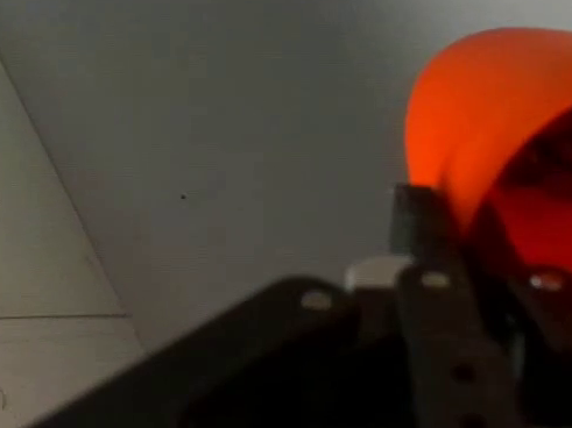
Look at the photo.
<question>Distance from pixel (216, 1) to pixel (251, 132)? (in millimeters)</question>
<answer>128</answer>
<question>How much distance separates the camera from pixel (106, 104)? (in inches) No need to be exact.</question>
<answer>31</answer>
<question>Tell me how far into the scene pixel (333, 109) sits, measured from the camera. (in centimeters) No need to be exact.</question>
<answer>73</answer>
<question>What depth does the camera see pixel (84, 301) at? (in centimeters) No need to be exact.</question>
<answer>68</answer>
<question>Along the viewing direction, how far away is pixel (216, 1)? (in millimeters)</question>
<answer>767</answer>
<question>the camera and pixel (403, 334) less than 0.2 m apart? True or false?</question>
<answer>True.</answer>
